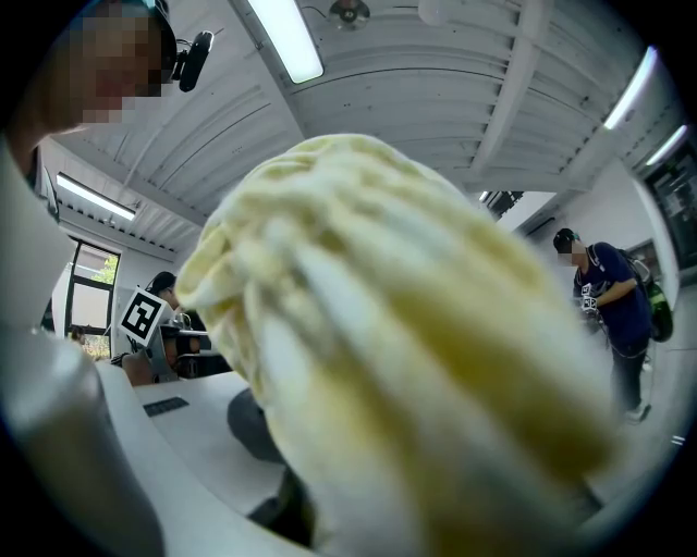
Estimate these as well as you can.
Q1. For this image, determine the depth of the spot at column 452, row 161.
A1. 157cm

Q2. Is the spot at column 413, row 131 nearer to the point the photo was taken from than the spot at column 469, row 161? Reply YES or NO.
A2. YES

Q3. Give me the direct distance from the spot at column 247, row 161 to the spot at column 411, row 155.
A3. 175cm

